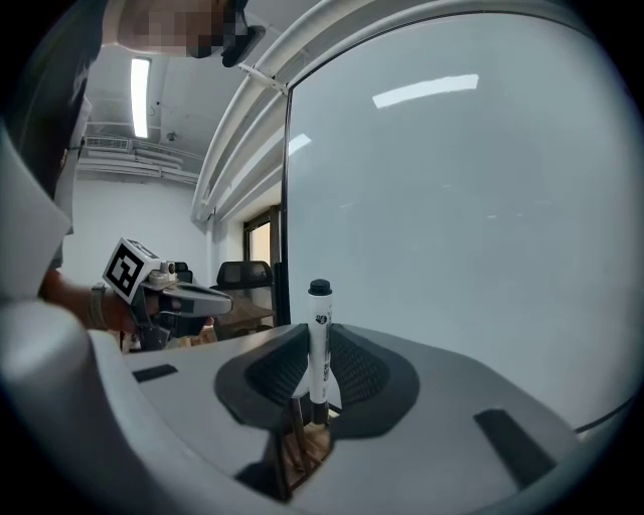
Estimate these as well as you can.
- d(the whiteboard marker near (319,345), the spot at (236,232)) (inches): 98.4
- Euclidean the spot at (354,298)–the spot at (317,254) (inches): 3.9
- measured distance the spot at (377,347) to the spot at (209,177) (inches): 73.2
